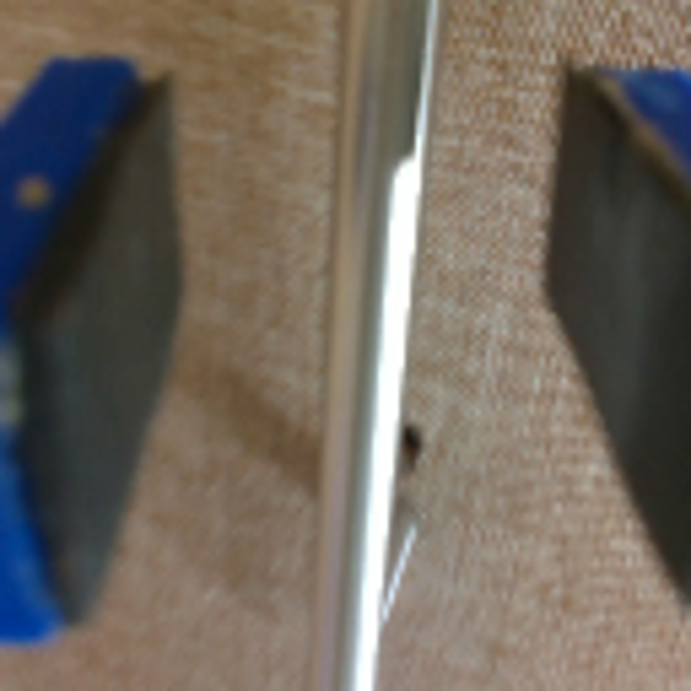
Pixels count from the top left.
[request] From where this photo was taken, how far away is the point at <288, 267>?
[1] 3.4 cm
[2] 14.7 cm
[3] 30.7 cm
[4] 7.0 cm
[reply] 3
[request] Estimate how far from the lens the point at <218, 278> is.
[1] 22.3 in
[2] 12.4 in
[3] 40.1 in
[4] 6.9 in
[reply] 2
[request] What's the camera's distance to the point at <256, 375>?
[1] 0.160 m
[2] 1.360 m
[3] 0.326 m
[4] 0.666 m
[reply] 3
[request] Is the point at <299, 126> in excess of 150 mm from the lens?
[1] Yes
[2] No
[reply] 1
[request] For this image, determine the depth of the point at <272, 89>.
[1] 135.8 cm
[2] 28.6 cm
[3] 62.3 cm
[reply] 2
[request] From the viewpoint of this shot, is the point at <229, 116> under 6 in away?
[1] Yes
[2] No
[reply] 2
